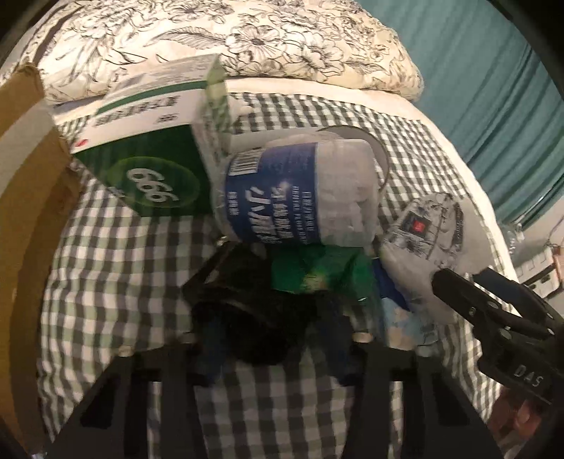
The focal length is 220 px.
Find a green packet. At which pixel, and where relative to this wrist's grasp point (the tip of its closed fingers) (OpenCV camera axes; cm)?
(317,268), offset (2.6, -2.0, -0.8)

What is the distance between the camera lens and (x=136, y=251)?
0.453ft

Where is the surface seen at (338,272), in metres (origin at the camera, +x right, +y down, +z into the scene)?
(0.038, 0.018, 0.123)

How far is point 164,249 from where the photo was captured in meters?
0.143

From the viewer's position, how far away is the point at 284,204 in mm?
104

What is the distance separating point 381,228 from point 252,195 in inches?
5.40

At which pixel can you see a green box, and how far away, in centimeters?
(147, 165), 9.4 centimeters

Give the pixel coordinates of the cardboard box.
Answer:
(25, 169)

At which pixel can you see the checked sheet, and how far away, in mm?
(116, 254), 133 mm

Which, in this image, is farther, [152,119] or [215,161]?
[215,161]

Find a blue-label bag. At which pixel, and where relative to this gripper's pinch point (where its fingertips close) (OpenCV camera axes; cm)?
[296,195], offset (1.1, -5.7, -2.9)

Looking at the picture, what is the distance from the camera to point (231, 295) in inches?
3.65

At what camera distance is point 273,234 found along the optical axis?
0.115 metres

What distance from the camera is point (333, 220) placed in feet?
0.337

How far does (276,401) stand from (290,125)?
27.2 centimetres

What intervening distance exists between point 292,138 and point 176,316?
0.482 ft

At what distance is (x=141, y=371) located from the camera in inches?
2.40

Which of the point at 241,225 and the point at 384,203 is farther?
the point at 384,203

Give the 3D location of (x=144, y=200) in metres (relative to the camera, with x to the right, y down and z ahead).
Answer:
(-0.089, -0.029, 0.129)

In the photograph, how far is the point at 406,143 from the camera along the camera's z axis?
0.894ft

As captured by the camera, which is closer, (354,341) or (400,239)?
(354,341)

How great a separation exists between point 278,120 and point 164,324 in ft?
0.813
